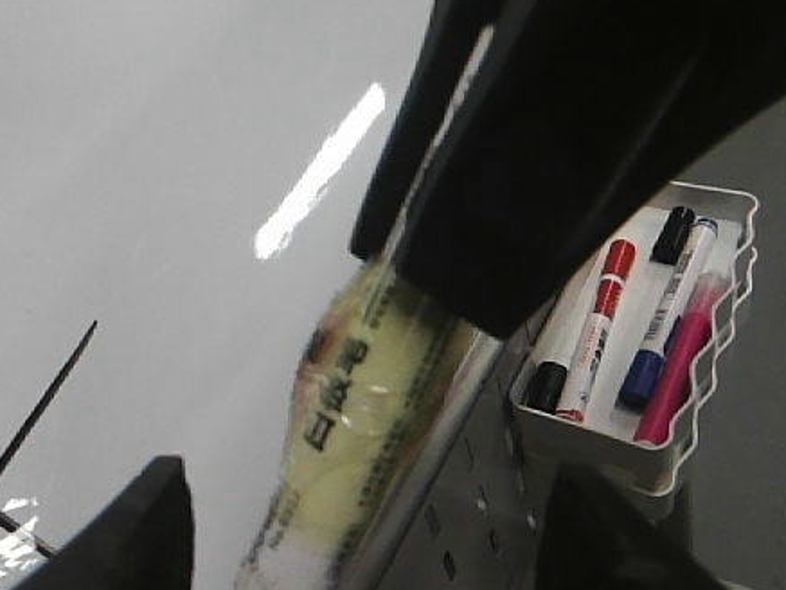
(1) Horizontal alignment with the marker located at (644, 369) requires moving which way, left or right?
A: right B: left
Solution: A: right
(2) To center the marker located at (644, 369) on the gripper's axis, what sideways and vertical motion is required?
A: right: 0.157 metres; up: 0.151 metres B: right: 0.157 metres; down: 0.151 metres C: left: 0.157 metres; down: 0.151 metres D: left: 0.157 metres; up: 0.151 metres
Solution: B: right: 0.157 metres; down: 0.151 metres
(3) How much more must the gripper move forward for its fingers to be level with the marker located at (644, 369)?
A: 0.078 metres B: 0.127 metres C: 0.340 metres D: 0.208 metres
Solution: C: 0.340 metres
